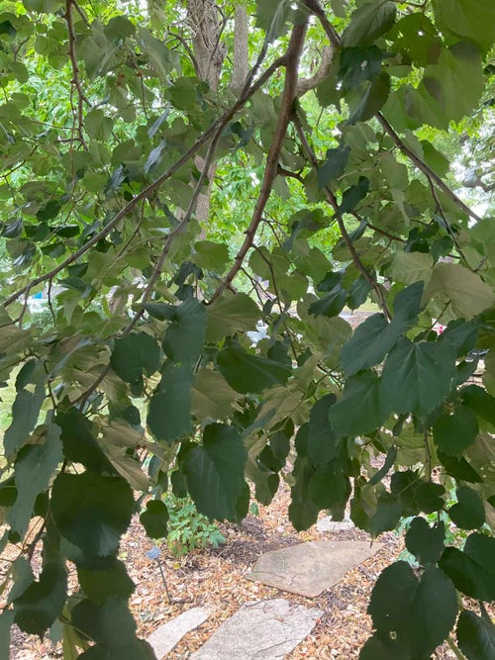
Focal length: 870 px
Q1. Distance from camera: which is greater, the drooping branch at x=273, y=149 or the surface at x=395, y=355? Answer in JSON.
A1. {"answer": "drooping branch at x=273, y=149"}

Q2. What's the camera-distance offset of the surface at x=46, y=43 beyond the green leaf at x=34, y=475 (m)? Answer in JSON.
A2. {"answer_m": 0.76}

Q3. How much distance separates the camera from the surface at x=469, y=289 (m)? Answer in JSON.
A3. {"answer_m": 1.14}

